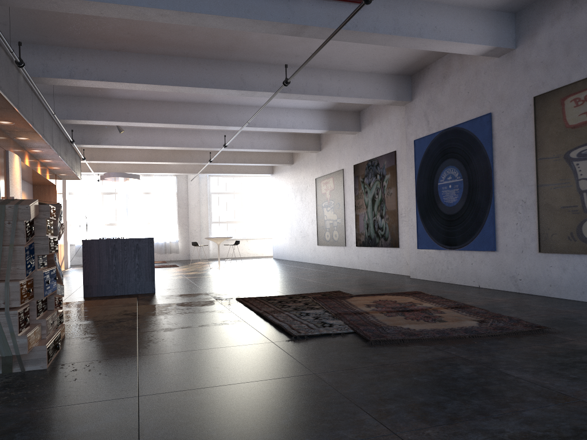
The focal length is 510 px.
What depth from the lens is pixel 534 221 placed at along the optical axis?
6.95 meters

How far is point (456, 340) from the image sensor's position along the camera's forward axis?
4241 mm

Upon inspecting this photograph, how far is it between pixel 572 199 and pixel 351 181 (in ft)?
24.4

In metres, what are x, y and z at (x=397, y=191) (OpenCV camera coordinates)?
(1.79, -0.87, 11.02)

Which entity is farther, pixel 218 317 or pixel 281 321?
pixel 218 317

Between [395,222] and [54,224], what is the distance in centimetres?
775

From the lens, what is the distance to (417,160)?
384 inches

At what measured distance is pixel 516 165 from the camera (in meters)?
7.25

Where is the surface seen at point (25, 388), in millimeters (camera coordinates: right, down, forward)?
(-1837, 1001, 3222)

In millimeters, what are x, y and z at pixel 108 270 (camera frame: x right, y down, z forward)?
(-3488, 660, 8575)

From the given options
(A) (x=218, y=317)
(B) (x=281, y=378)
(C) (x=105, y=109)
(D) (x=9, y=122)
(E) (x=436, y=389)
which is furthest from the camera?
(C) (x=105, y=109)

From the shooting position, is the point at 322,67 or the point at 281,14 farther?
the point at 322,67

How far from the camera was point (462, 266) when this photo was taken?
335 inches

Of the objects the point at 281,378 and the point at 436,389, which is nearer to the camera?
the point at 436,389

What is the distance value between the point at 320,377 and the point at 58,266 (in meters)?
3.09

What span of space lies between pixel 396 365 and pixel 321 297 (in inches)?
150

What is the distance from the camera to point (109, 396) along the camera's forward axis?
9.85 feet

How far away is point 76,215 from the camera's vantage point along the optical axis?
20.8m

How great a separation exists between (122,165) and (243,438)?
18.3 metres

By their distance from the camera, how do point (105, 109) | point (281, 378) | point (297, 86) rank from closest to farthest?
point (281, 378)
point (297, 86)
point (105, 109)

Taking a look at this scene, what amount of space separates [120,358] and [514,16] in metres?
6.76

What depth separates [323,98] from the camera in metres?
9.52

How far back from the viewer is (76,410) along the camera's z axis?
9.10 feet
